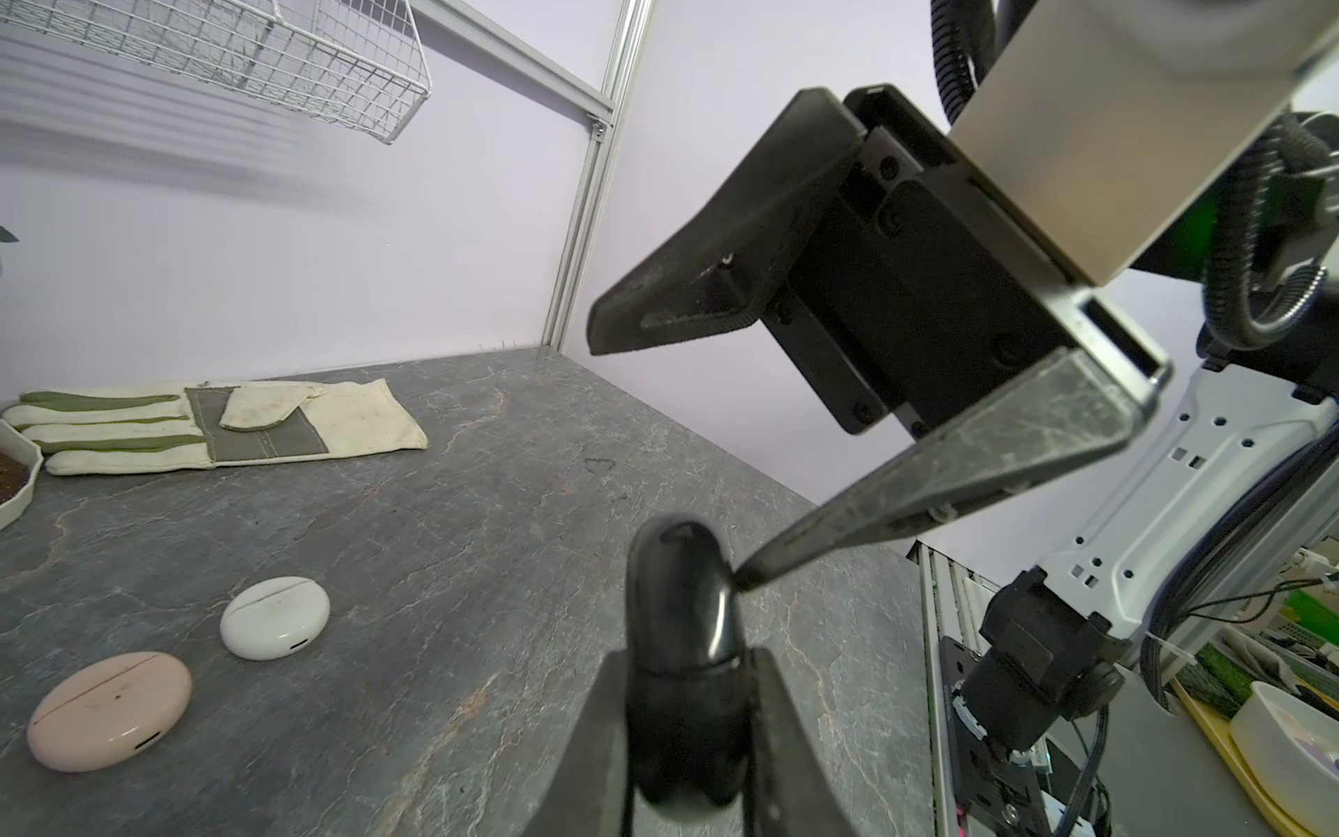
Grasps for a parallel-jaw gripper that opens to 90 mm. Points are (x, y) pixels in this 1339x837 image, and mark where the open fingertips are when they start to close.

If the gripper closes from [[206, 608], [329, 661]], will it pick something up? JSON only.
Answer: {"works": true}

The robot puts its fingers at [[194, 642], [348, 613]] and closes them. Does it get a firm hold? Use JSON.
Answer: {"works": true}

